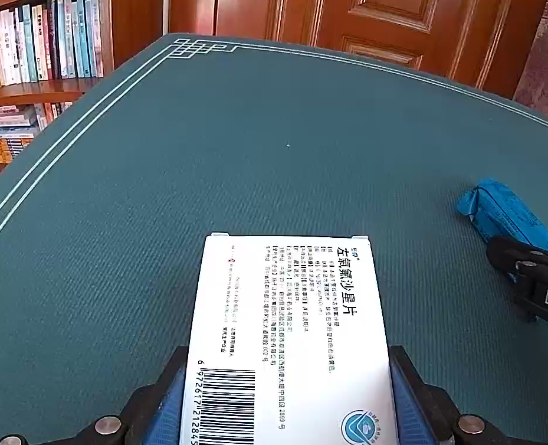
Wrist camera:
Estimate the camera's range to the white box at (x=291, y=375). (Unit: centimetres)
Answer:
9.9 cm
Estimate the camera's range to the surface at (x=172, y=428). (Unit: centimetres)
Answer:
8.3 cm
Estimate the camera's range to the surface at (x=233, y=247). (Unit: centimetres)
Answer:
13.1 cm
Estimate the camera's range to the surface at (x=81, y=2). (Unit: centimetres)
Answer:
59.2 cm
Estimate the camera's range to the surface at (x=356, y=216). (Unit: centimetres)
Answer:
20.8 cm
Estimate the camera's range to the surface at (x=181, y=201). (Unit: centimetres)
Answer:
20.4 cm
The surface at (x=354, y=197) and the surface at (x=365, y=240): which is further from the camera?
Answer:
The surface at (x=354, y=197)
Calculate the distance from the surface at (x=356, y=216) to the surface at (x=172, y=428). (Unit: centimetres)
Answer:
15.8 cm
